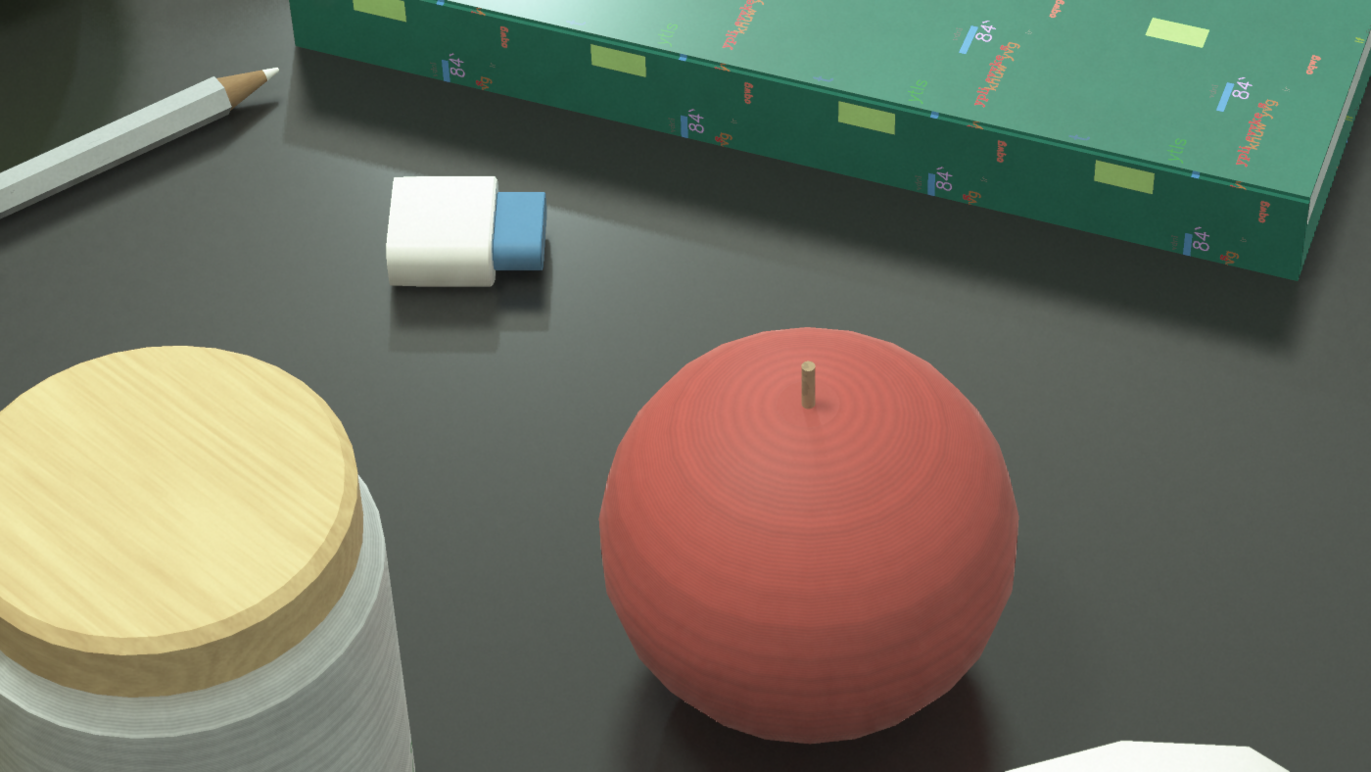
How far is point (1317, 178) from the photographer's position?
2.620 ft

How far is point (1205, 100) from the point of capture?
795 mm

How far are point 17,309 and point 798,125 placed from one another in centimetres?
17.7

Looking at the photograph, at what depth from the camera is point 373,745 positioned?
632 millimetres

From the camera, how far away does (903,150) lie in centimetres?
80.5

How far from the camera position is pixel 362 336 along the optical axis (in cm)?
78.7

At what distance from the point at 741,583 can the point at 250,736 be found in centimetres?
10.4

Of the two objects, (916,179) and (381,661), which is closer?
(381,661)

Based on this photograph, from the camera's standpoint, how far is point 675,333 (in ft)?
2.58

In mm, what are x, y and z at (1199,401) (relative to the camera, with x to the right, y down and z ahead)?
(108, 3, 768)

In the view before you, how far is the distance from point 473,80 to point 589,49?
35mm

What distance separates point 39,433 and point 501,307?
192 millimetres

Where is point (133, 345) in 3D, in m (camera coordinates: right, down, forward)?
(-0.119, -0.009, 0.787)

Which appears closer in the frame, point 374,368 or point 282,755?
point 282,755

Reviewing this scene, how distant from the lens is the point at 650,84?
2.686 ft

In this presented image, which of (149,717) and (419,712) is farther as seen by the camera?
(419,712)

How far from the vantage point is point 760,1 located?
2.693 ft
